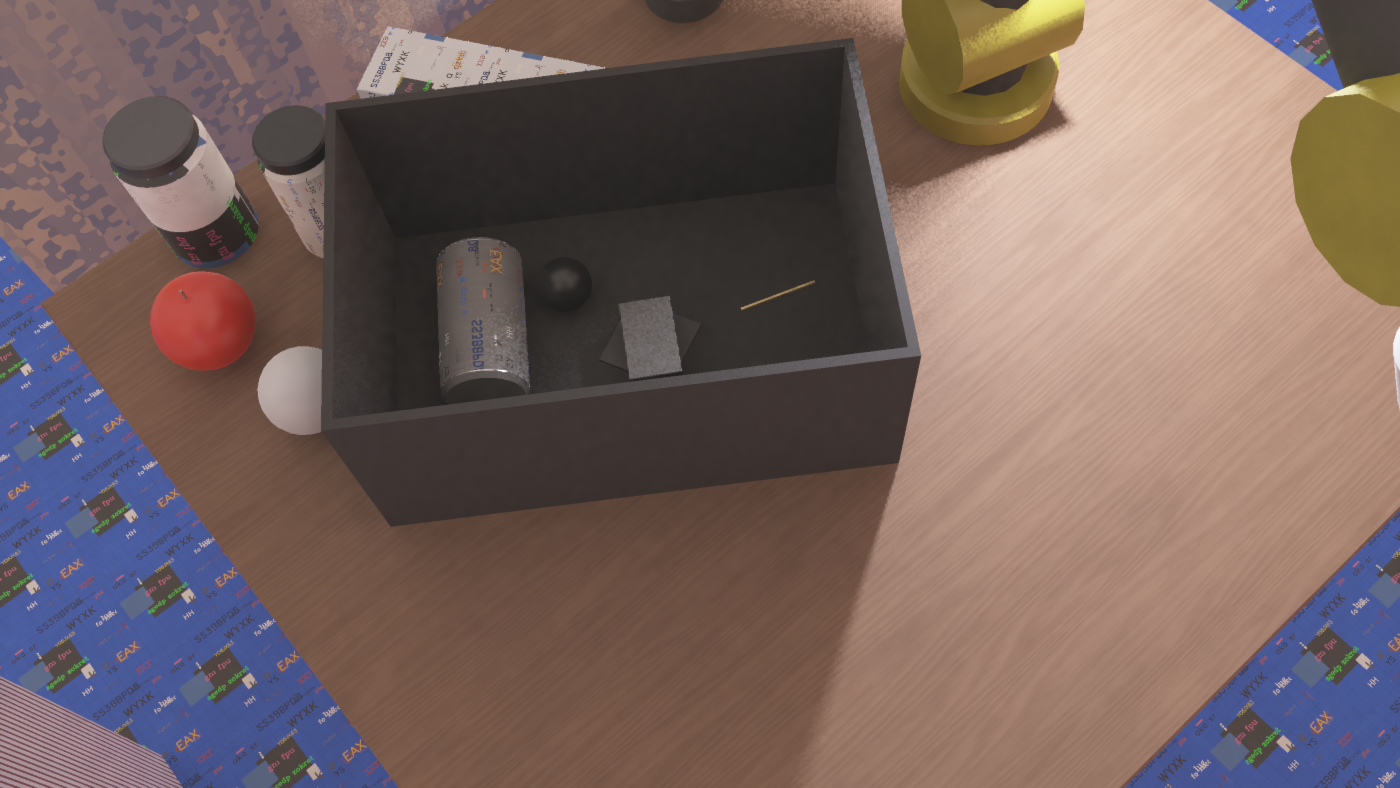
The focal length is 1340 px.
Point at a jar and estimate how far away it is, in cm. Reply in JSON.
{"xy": [180, 181], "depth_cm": 99.7}
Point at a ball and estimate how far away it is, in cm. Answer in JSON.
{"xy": [293, 390], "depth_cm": 97.4}
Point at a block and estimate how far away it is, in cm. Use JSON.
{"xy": [650, 339], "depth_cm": 100.9}
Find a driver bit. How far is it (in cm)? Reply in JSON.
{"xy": [778, 295], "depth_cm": 105.5}
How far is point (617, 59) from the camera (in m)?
1.18
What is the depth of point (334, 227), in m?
0.91
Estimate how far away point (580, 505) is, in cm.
99.1
